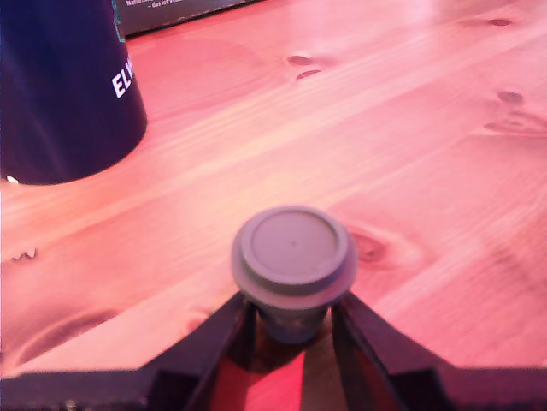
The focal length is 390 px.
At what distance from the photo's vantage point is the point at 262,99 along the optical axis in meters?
0.227

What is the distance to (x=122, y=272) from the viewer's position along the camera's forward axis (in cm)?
15.0

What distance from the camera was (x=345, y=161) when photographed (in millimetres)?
192

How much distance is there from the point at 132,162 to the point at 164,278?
0.071 metres

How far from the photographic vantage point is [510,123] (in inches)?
8.34

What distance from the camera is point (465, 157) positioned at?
0.194 meters

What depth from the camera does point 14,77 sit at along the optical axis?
14.4 cm

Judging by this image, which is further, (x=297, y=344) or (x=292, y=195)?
(x=292, y=195)

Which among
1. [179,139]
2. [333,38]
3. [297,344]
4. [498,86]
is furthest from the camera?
[333,38]

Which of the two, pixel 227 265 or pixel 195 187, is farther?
pixel 195 187

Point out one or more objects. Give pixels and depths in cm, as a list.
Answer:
- wooden table (410, 154): 19.6 cm
- small dark coffee capsule (293, 248): 10.7 cm
- navy coffee cup (60, 94): 15.5 cm

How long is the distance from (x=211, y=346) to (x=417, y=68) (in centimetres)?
22.7

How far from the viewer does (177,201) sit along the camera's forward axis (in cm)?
17.4

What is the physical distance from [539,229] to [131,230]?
0.563 ft

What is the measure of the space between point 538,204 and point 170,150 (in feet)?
0.570

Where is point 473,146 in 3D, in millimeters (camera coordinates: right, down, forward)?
(102, -30, 199)

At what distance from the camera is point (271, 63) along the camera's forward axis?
0.832 feet

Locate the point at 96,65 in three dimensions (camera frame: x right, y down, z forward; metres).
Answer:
(-0.072, -0.057, 0.160)
